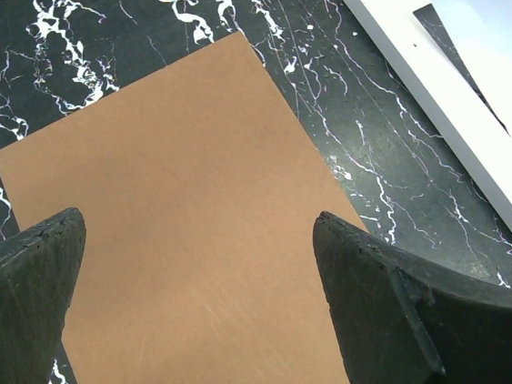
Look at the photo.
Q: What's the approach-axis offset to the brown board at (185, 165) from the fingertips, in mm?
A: 179
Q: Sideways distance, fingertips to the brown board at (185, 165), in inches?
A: 0.6 to the left
